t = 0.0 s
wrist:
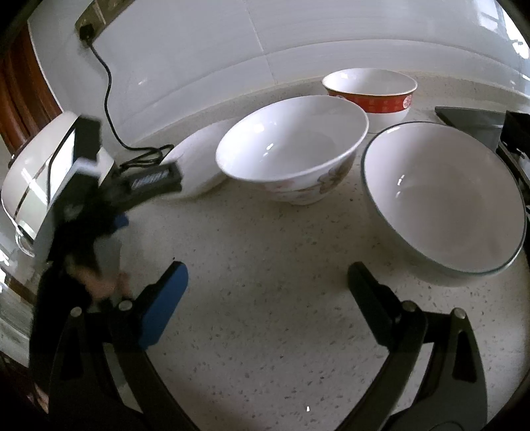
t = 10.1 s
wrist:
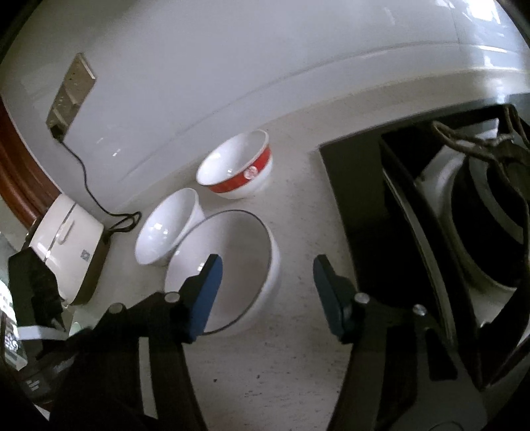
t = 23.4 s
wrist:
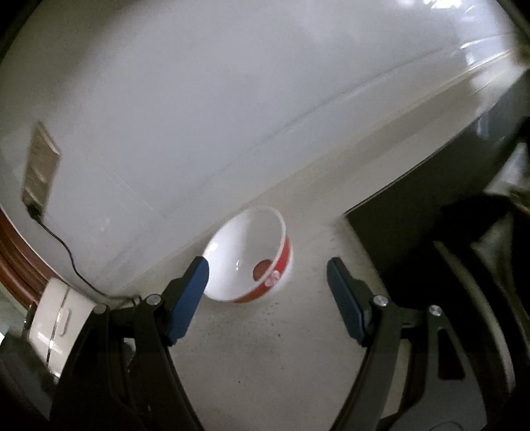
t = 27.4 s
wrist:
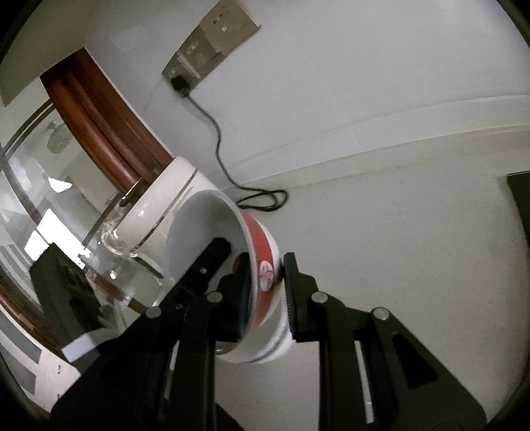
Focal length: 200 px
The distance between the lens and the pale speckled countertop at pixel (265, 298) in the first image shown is 0.15 meters.
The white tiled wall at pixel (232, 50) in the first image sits 0.31 meters from the camera.
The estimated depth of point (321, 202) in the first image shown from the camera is 0.19 meters.
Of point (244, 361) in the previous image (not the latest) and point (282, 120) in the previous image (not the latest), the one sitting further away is point (282, 120) in the previous image (not the latest).
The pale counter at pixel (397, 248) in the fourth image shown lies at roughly 0.22 meters from the camera.
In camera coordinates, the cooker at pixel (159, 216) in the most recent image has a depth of 0.36 meters.
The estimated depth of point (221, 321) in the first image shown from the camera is 0.15 meters.
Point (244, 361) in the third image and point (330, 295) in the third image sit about 0.11 meters from each other.
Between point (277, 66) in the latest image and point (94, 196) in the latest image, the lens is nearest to point (277, 66) in the latest image.
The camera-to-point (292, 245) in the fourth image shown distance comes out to 0.34 meters.
